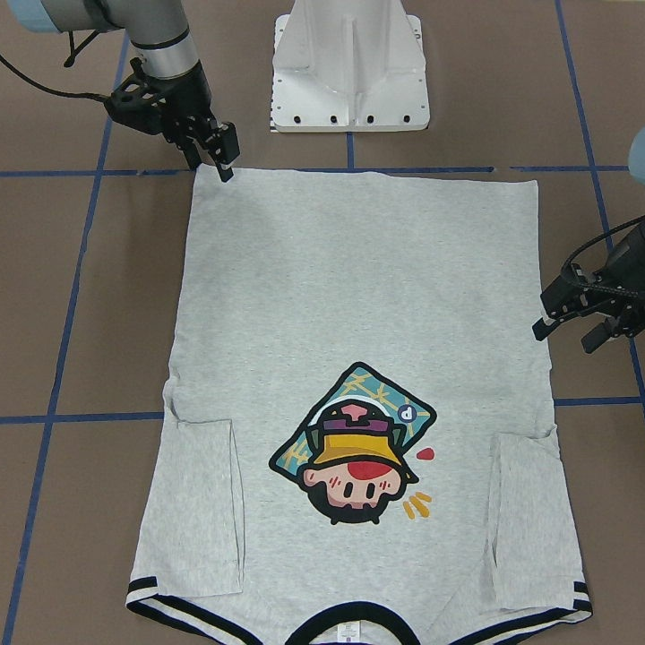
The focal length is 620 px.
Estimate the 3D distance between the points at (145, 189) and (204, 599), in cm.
61.0
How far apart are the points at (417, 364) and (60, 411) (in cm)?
47.7
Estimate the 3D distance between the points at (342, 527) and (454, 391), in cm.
23.0
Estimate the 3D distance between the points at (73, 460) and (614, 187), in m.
0.892
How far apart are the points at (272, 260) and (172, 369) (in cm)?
21.3
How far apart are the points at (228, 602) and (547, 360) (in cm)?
51.4
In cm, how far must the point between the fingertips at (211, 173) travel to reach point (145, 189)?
10.7
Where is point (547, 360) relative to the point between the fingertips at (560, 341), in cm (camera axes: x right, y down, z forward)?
1.5, 2.9, 12.3
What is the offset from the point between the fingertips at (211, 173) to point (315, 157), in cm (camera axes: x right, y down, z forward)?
15.7, -3.7, 4.3
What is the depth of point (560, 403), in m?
0.848
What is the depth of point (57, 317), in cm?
87.4
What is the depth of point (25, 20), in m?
0.737
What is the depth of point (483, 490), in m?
0.790
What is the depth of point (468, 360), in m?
0.869
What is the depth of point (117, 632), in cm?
71.1
